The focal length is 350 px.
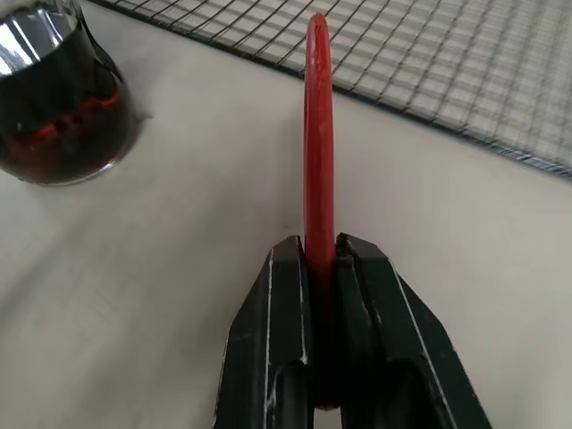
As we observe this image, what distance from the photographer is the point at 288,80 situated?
0.16 meters

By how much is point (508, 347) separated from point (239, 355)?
0.302 feet

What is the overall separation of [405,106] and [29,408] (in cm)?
17.2

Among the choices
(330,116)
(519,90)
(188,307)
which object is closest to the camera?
(330,116)

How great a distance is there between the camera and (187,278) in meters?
0.12

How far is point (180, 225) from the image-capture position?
12.5 cm

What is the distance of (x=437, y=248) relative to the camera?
121mm

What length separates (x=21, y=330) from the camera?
0.348 feet

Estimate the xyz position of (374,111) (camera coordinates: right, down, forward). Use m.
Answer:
(0.041, -0.045, 0.155)

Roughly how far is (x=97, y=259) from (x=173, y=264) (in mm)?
26

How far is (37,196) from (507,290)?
17.1 centimetres

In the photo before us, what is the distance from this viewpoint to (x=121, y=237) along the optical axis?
12.3 cm

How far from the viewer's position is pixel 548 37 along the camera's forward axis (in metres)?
0.19

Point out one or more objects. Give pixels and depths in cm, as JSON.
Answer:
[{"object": "red opener", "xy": [317, 162], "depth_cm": 7.4}]

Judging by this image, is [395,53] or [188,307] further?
[395,53]

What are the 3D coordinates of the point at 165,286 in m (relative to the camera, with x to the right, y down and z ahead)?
(-0.038, 0.024, 0.114)

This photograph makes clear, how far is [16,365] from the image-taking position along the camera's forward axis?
0.10 meters

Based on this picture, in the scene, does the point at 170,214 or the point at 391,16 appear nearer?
the point at 170,214
